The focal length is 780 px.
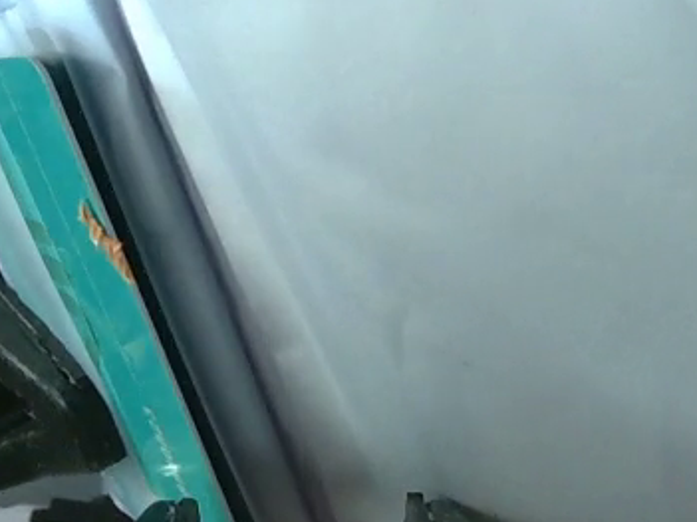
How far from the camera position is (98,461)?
118 millimetres

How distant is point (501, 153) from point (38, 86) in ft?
0.154

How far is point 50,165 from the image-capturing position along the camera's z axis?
0.275ft

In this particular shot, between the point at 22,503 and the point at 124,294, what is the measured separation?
40.9 cm

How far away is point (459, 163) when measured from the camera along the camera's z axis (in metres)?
0.063

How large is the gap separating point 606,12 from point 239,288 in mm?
57

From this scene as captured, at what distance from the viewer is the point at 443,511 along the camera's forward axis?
0.282 ft

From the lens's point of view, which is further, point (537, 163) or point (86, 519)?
point (86, 519)

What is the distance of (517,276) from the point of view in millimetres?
66

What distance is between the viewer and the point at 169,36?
0.245 ft

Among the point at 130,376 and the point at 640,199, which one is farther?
the point at 130,376

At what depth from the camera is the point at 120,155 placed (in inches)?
3.29

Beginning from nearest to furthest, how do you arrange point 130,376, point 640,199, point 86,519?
point 640,199 < point 130,376 < point 86,519

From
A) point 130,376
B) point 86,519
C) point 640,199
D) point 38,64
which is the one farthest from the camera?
point 86,519

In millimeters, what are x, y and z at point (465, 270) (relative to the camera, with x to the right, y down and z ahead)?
(10, 1, 69)

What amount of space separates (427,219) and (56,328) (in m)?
0.069

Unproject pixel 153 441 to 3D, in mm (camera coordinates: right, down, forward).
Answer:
(-27, 25, 106)

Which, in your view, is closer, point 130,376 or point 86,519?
point 130,376

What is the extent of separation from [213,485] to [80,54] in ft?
0.185

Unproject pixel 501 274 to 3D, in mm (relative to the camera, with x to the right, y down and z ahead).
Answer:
(13, 1, 67)

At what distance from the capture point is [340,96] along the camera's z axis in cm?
6.7

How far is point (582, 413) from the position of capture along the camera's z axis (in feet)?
0.227
